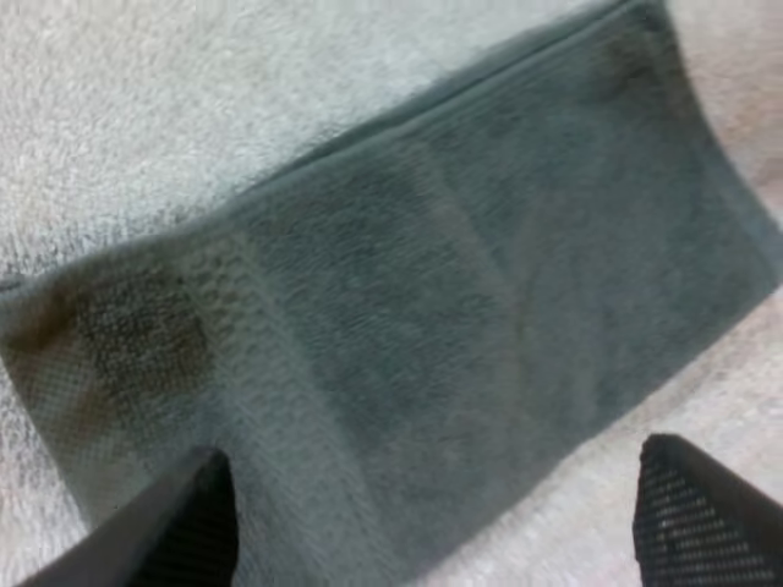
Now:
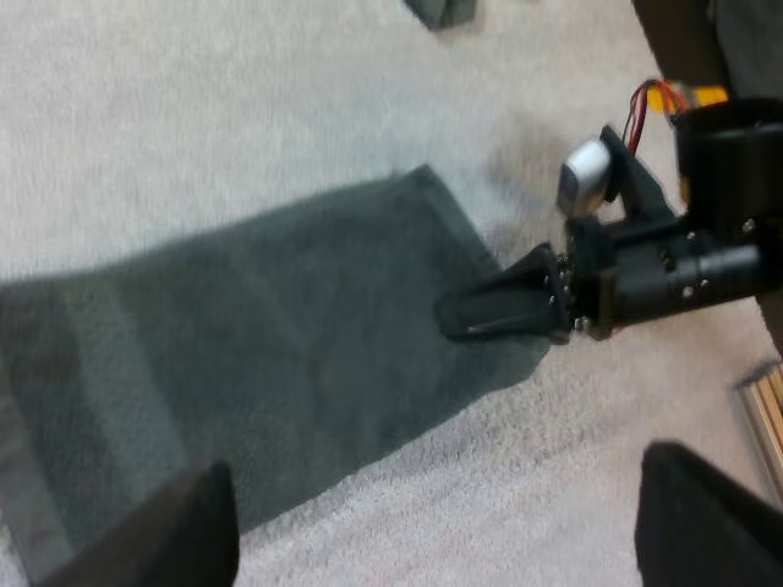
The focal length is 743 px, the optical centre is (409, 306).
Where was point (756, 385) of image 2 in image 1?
out of view
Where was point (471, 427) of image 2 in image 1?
[691, 377]
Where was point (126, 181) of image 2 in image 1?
[247, 46]
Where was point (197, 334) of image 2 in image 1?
[367, 294]
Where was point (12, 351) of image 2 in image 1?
[110, 360]
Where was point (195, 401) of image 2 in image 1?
[371, 397]
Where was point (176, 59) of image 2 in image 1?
out of view
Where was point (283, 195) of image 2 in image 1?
[468, 52]
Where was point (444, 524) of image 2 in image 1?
hidden
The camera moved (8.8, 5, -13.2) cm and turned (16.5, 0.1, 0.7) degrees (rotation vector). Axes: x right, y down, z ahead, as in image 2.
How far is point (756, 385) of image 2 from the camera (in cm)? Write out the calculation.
Match in image 1: out of view, so can't triangulate
Estimated depth ≈ 58.6 cm
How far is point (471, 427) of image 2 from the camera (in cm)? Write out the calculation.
Match in image 1: (691, 377)
Lens distortion: small
Without the rotation = (691, 377) rotated by (-16.5, -0.1, -0.7) degrees = (712, 602)
Disparity in x = 712 - 471 = 241 px
Pixels from centre = 712 - 409 = 303 px
Depth = (focal length * move right - pixels from centre * move ahead) / disparity = (743 * 8.8 - 303 * (-13.2)) / 241 = (6538.4 - (-3999.6)) / 241 = 10538 / 241 = 43.7 cm
